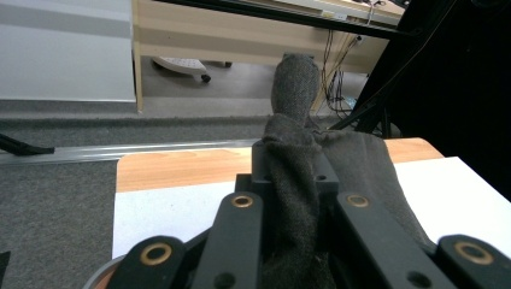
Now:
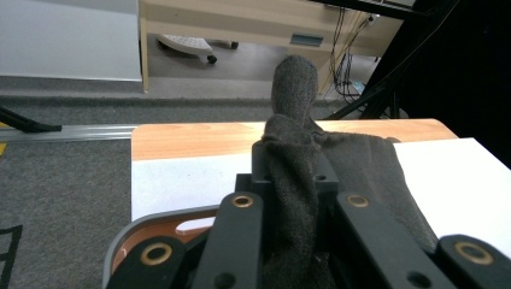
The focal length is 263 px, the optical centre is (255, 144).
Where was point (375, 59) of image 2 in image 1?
[366, 75]
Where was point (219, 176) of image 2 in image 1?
[203, 206]
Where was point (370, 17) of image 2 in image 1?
[358, 36]
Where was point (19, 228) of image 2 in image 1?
[7, 254]
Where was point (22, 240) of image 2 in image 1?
[9, 267]
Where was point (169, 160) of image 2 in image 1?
[153, 191]
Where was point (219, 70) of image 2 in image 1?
[213, 89]
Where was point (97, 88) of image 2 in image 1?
[91, 109]
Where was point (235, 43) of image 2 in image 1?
[229, 63]
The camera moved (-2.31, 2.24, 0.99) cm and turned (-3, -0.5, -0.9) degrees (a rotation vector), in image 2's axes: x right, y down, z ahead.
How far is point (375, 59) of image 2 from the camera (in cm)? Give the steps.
Same point in image 1: (366, 75)
Lens distortion: small
Without the rotation = (366, 75) rotated by (3, 0.5, 0.9) degrees = (372, 62)
Disparity in x = 372 - 375 = -3 px, too small to triangulate
Estimated depth: about 262.0 cm
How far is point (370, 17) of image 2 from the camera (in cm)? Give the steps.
Same point in image 1: (358, 36)
Lens distortion: small
Without the rotation = (358, 36) rotated by (3, 0.5, 0.9) degrees = (365, 21)
Disparity in x = 365 - 370 = -5 px, too small to triangulate
Estimated depth: about 151.8 cm
